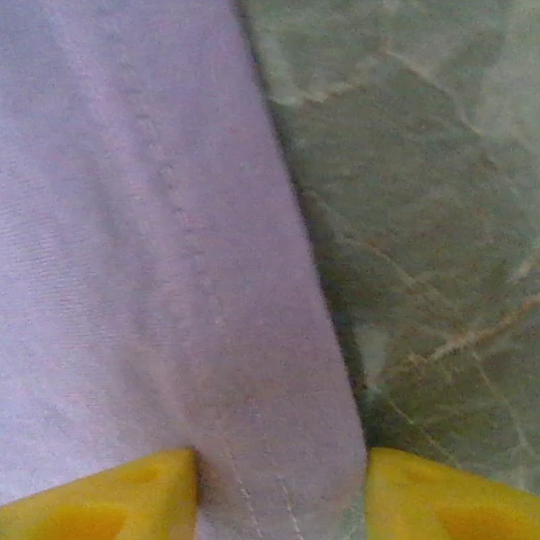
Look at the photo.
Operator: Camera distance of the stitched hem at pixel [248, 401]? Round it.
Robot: 3 inches
